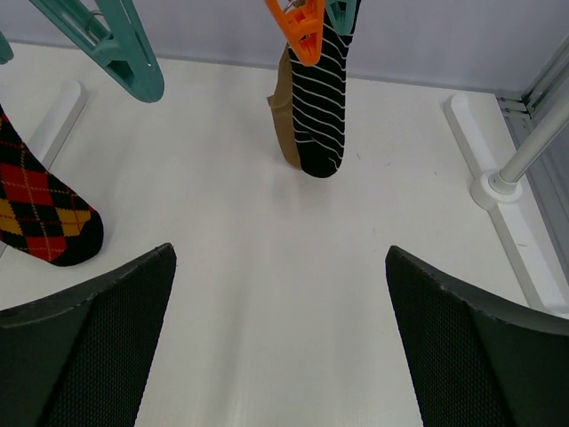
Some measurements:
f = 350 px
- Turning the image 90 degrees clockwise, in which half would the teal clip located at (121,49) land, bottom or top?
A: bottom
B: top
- B
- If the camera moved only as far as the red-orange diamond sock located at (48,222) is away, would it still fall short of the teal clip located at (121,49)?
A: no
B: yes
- A
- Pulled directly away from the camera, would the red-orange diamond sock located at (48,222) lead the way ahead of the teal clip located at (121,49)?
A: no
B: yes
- B
